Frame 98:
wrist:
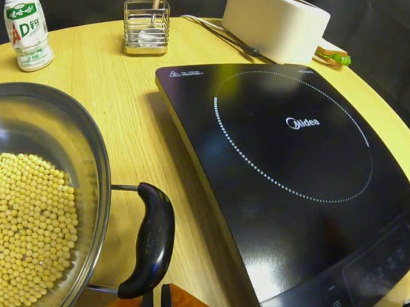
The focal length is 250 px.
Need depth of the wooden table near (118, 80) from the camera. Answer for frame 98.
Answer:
33.4 centimeters
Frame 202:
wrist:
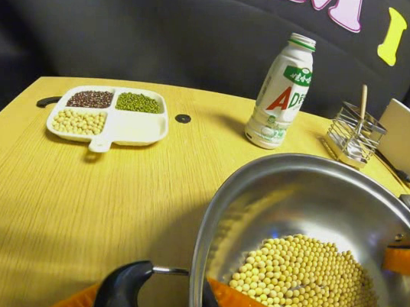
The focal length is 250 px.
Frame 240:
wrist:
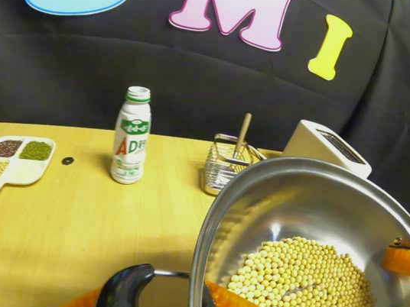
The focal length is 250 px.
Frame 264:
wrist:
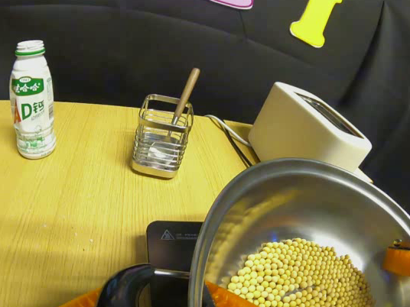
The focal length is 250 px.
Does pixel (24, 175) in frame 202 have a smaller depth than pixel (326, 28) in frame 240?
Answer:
yes
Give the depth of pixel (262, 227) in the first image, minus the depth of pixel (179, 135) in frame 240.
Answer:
-60.9 centimeters
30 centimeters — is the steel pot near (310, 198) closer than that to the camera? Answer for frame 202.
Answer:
yes
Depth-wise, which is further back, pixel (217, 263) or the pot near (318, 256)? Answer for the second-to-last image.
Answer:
the pot near (318, 256)
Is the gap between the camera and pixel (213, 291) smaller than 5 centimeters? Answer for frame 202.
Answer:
no
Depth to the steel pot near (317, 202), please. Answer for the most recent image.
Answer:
23.4 centimeters
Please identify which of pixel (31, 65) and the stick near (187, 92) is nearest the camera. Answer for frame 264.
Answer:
pixel (31, 65)
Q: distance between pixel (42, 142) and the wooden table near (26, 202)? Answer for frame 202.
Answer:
10.5 centimeters
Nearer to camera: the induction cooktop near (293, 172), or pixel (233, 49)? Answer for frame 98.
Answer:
the induction cooktop near (293, 172)
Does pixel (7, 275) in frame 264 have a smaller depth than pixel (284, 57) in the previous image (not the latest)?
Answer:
yes
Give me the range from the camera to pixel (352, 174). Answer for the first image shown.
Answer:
22.9 centimeters
